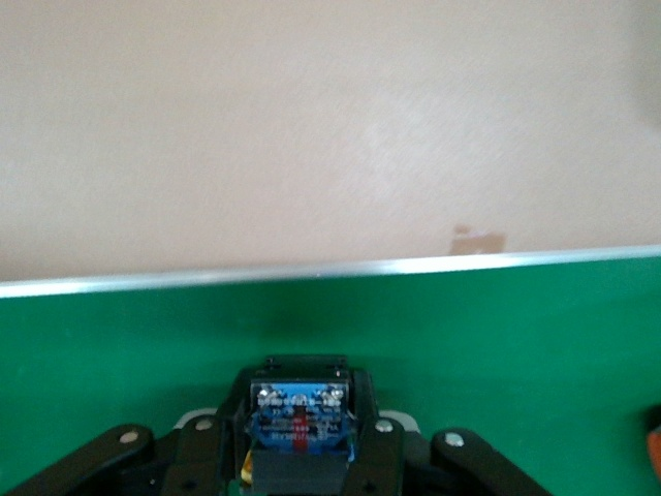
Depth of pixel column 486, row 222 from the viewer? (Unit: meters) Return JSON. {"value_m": 0.223}
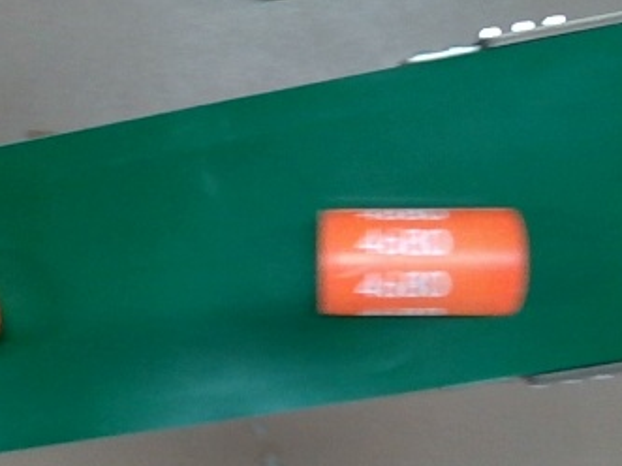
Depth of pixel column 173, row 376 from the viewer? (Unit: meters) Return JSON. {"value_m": 0.339}
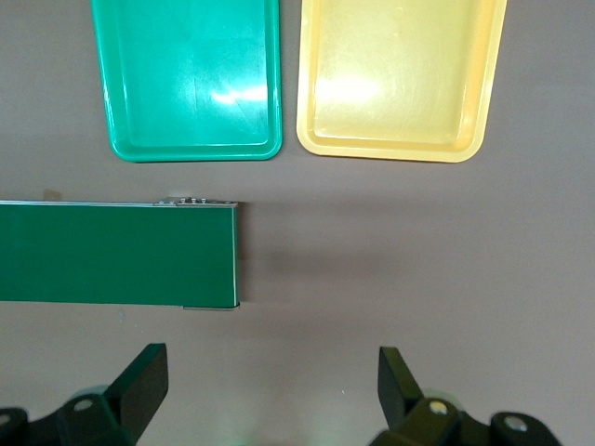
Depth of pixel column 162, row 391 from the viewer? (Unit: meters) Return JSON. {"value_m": 0.144}
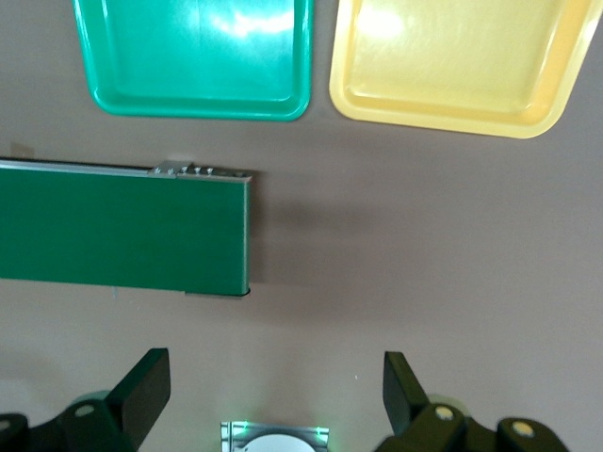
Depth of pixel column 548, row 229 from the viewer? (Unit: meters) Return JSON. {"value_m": 0.489}
